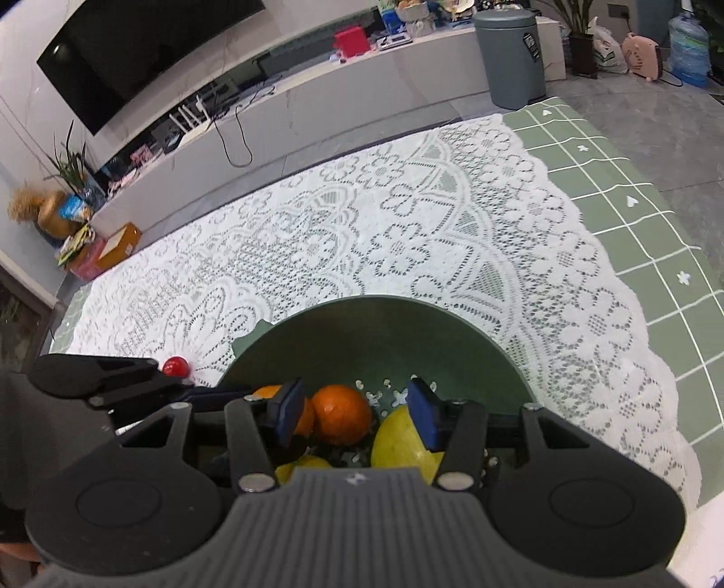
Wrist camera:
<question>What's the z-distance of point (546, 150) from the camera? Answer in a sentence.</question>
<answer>Measured from the camera, point (546, 150) is 32.2 cm away.</answer>
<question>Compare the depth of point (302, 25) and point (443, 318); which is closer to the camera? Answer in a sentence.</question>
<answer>Point (302, 25) and point (443, 318) differ in depth, and the closer of them is point (443, 318).</answer>
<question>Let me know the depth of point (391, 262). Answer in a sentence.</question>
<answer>In this image, the depth of point (391, 262) is roughly 31.6 cm.</answer>
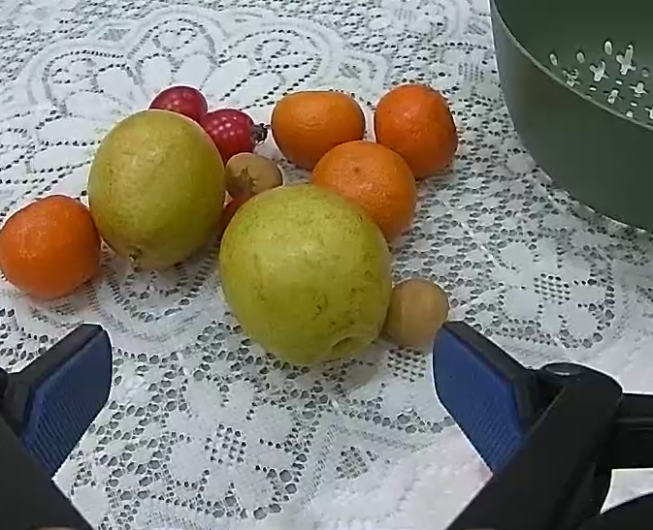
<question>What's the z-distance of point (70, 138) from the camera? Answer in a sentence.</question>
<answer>Measured from the camera, point (70, 138) is 37.7 cm away.</answer>
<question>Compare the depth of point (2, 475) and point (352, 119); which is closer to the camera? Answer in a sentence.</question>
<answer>Point (2, 475) and point (352, 119) differ in depth, and the closer of them is point (2, 475).</answer>
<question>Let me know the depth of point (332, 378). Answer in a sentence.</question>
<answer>In this image, the depth of point (332, 378) is roughly 28.7 cm.</answer>
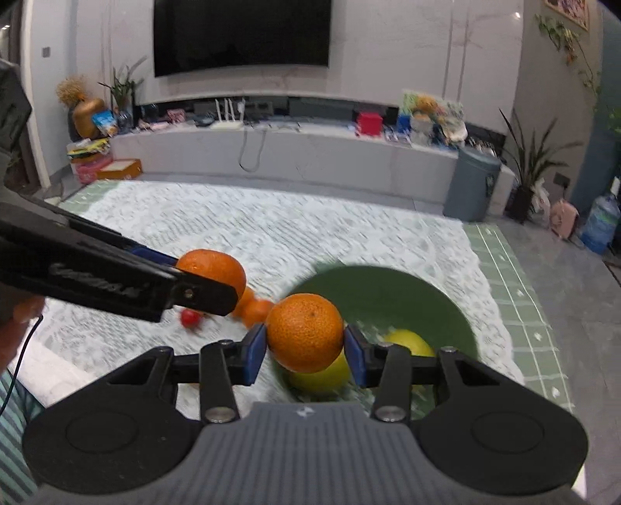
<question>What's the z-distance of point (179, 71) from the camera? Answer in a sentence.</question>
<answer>Measured from the camera, point (179, 71) is 151.3 cm away.</answer>
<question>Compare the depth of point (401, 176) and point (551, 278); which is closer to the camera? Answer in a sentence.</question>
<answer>Point (401, 176) and point (551, 278) differ in depth, and the closer of them is point (551, 278).</answer>
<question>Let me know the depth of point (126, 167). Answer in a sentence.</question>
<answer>In this image, the depth of point (126, 167) is roughly 168.4 cm.</answer>
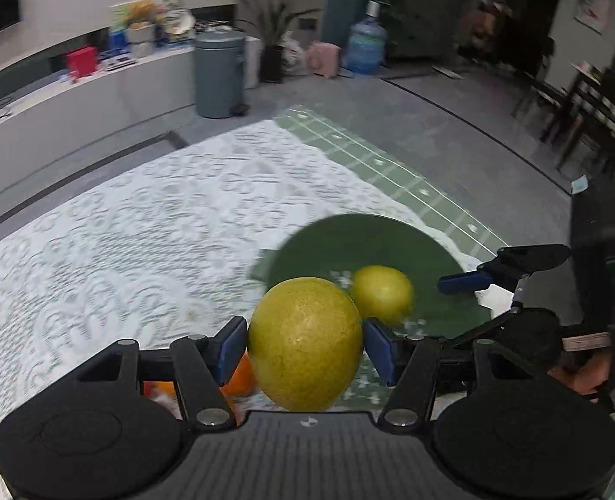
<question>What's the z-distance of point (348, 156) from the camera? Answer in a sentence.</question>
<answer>Measured from the camera, point (348, 156) is 54.6 cm away.</answer>
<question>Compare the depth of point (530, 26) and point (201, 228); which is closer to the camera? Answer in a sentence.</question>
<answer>Point (530, 26) and point (201, 228) differ in depth, and the closer of them is point (201, 228).</answer>
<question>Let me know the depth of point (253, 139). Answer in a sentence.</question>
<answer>In this image, the depth of point (253, 139) is roughly 54.5 cm.</answer>
